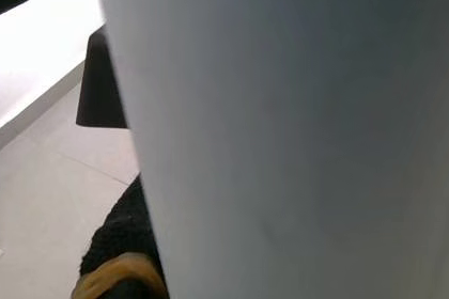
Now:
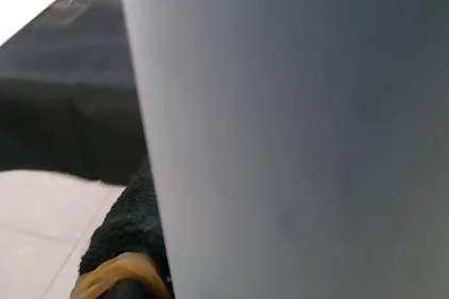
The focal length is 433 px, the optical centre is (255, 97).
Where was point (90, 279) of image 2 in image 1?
on the gripper
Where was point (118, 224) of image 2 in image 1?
on the gripper
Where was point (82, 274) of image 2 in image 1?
on the gripper
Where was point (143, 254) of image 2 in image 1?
on the gripper
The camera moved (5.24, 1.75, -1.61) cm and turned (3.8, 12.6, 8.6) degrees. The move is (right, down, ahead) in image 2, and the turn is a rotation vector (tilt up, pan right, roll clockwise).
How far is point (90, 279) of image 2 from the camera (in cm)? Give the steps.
In image 1: it moves with the camera, so can't triangulate
Depth by eye ≈ 6.2 cm
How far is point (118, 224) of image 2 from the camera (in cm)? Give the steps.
In image 1: it moves with the camera, so can't triangulate
Depth by eye ≈ 6.6 cm
